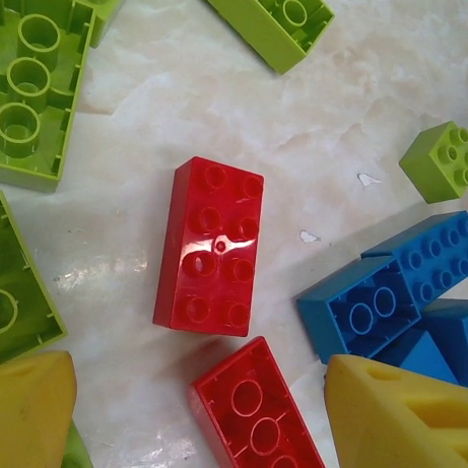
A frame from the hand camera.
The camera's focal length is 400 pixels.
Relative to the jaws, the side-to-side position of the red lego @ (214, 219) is 0.5 centimetres to the right.
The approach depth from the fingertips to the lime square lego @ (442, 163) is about 13.5 centimetres.
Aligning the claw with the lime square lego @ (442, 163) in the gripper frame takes 12.8 centimetres to the right and 1.0 centimetres up.
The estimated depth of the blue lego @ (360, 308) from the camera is 17.1 centimetres.
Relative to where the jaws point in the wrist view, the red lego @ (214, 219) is 1.0 centimetres up.
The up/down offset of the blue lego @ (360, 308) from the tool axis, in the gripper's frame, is 3.4 centimetres down.
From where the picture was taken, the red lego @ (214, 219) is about 14.6 centimetres away.
